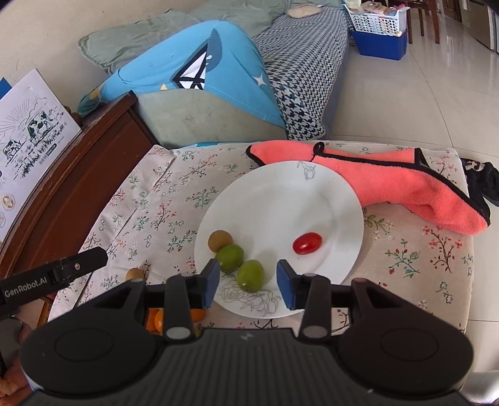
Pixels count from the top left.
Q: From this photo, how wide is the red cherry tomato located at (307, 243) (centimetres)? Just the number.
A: 2.1
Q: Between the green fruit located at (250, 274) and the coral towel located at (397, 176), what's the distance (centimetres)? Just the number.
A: 18.3
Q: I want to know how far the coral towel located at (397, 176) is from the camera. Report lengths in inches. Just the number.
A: 8.0
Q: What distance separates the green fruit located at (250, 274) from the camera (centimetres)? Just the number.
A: 22.0
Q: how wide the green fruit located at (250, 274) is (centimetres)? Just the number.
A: 2.6
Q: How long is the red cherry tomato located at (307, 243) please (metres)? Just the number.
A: 0.031
